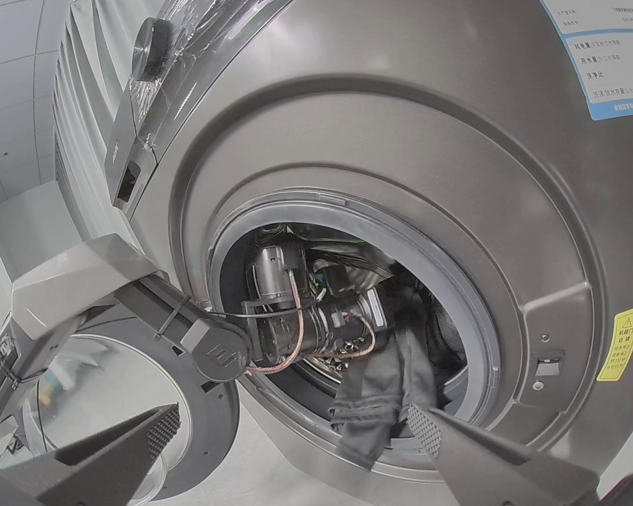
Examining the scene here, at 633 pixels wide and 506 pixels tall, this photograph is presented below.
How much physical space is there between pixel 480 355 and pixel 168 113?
0.304 metres

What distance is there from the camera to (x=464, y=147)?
0.341 ft

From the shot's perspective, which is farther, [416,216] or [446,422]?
[416,216]

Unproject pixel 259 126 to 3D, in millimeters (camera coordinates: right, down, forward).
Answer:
(-38, -89, 160)

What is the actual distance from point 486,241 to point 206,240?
10.02 inches

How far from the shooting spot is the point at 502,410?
144 millimetres

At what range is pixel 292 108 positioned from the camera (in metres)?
0.141

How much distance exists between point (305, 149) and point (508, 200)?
0.117 m

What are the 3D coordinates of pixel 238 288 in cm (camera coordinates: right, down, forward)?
(-10.4, 4.6, 31.7)

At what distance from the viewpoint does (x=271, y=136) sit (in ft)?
0.525

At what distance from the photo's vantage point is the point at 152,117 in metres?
0.189

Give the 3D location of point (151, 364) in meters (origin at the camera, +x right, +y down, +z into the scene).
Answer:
(-0.240, 0.161, 0.288)

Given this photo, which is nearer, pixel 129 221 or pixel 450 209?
pixel 450 209

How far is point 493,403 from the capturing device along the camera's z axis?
0.145 meters

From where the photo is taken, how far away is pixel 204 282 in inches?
11.83

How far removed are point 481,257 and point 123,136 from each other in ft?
1.202

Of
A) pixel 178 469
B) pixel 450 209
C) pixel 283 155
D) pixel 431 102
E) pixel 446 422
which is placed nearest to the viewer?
pixel 446 422

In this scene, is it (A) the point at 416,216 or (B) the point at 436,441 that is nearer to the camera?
(B) the point at 436,441

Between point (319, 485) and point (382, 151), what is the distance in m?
0.609

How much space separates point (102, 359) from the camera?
0.839 ft

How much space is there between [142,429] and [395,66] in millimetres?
179

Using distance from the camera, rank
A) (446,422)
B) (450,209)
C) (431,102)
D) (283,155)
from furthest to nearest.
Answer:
(283,155) > (450,209) > (431,102) > (446,422)

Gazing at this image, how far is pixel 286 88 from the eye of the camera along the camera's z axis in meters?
0.131
